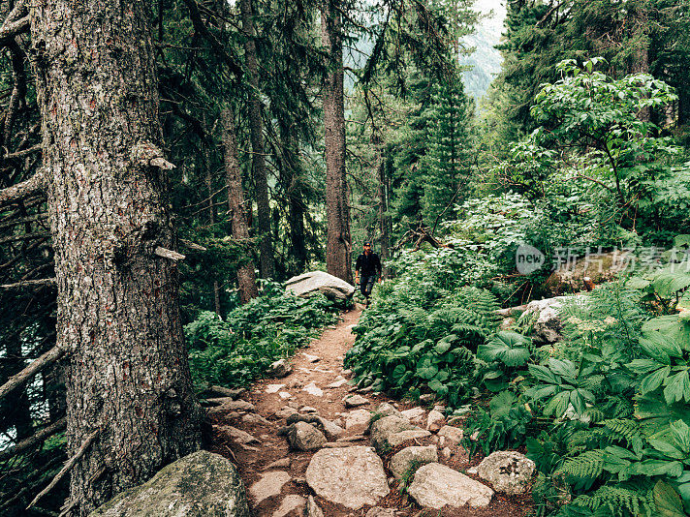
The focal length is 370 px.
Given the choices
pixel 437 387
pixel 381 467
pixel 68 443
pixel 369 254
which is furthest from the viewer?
pixel 369 254

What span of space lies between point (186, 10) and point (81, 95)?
21.3 feet

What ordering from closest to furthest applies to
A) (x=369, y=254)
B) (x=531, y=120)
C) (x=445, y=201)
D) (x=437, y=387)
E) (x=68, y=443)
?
(x=68, y=443), (x=437, y=387), (x=369, y=254), (x=531, y=120), (x=445, y=201)

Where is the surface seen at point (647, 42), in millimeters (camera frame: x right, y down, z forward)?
(8516, -6090, 10334)

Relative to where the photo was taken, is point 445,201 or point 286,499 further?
point 445,201

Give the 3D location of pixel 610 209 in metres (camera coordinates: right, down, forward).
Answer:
(4.22, -0.78, 5.85)

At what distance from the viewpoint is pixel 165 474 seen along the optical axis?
2.50 metres

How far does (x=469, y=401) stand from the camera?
3.71 meters

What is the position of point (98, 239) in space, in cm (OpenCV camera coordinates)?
(-169, -13, 250)

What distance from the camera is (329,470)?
3152mm

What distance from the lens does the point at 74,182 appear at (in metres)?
2.50

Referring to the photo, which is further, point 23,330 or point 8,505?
point 23,330

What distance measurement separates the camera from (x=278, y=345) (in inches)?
283

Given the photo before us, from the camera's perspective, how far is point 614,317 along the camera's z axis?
2.36 m

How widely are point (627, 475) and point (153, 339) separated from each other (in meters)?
2.82

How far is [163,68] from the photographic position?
15.6ft

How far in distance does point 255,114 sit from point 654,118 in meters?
13.5

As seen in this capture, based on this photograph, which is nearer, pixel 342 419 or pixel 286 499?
pixel 286 499

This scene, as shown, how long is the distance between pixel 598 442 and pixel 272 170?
44.9ft

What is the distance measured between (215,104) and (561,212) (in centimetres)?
592

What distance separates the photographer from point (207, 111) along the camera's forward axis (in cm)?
544

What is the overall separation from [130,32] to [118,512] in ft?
10.7

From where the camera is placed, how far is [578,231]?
593cm
